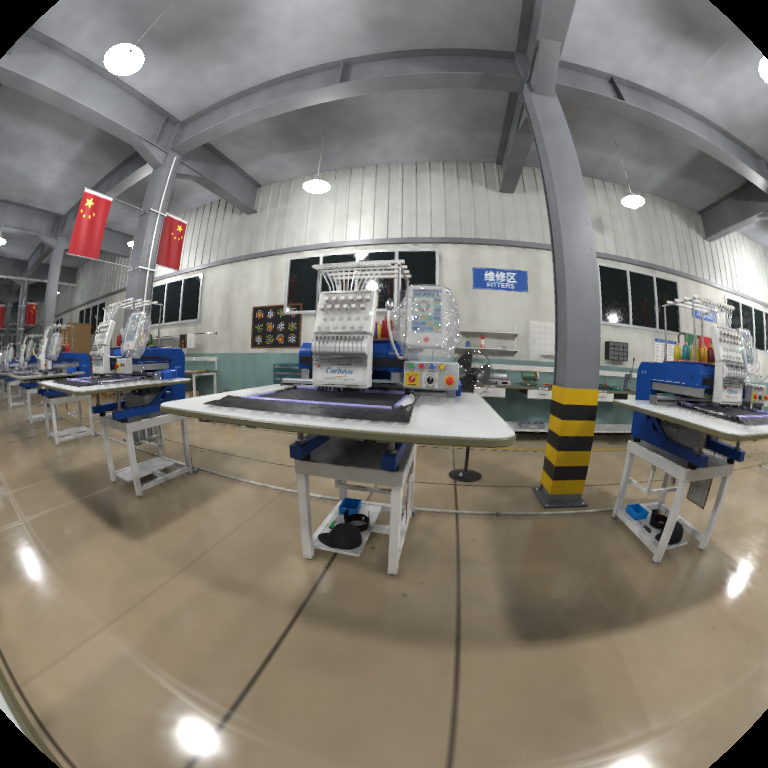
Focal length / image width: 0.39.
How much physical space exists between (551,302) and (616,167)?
2.971 m

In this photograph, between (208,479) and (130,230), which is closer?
(208,479)

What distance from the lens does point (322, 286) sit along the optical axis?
4.854 meters

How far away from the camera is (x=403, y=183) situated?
14.567ft

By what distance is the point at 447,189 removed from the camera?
4306 millimetres

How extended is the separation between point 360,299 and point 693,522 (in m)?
2.849

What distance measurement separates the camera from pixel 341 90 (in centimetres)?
217.2

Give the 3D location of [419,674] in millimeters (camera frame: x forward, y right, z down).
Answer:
(727, 128, 1044)

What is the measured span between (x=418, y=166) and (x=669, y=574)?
6.074 meters

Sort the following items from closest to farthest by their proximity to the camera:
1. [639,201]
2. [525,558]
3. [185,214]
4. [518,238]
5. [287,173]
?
[525,558], [639,201], [518,238], [287,173], [185,214]

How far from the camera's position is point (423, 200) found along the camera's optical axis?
4406 mm

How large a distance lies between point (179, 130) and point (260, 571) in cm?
539.8

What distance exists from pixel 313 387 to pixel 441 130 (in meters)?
4.479

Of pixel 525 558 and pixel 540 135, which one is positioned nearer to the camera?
pixel 525 558

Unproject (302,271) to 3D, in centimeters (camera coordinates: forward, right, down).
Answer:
(490.6, -142.0, -196.1)

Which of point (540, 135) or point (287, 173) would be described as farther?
point (287, 173)

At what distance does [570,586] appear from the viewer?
1098mm

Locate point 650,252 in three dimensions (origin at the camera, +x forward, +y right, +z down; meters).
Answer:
(3.613, 4.838, -2.387)

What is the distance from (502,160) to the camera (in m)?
3.924

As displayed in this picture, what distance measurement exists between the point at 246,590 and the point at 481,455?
9.536 ft

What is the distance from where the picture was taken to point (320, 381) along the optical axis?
1.249 m

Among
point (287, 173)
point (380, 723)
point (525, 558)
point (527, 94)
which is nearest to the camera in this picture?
point (380, 723)

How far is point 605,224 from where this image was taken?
3.777 m
